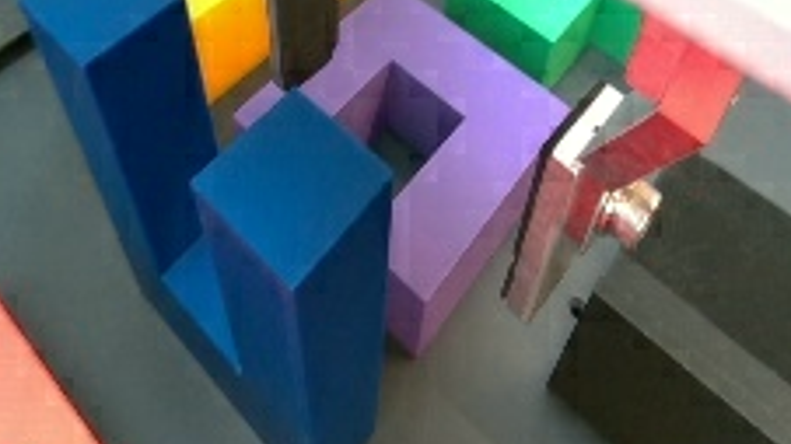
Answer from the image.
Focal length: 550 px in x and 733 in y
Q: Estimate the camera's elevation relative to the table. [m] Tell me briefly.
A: The camera is at 0.184 m.
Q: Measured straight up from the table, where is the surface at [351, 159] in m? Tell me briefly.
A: Its height is 0.100 m.
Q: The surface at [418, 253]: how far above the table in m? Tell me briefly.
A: It's 0.030 m up.
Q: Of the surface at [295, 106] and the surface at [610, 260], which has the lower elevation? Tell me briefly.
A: The surface at [610, 260] is lower.
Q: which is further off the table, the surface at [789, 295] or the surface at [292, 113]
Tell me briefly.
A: The surface at [292, 113] is higher.
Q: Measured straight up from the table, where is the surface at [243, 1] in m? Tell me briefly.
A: Its height is 0.029 m.
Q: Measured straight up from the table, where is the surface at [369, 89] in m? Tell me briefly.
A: Its height is 0.026 m.
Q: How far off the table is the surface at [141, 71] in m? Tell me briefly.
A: Its height is 0.090 m.
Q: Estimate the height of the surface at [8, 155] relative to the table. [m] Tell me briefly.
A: It's 0.000 m up.
